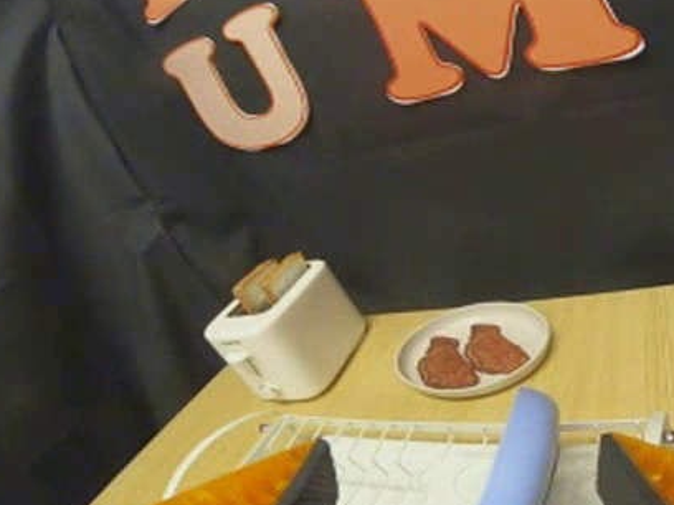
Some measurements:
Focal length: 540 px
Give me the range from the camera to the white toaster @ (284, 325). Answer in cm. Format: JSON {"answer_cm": 63.5}
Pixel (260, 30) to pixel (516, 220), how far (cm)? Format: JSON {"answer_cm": 45.7}
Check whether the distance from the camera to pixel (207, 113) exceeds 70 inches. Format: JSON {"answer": false}
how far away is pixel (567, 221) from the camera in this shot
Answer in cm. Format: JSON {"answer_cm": 62.9}
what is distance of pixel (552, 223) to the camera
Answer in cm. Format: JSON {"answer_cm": 64.0}
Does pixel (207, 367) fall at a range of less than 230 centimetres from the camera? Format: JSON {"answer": true}
